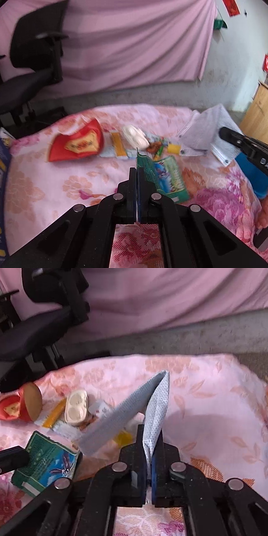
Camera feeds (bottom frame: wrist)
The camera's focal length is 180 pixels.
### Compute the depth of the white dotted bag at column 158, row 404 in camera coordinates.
Around 4.7 inches.

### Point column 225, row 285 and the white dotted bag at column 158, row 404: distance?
Around 35.2 inches.

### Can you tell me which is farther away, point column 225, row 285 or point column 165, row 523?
Point column 225, row 285.

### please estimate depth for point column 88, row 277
Around 30.1 inches.

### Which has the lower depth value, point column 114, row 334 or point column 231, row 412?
Point column 231, row 412.

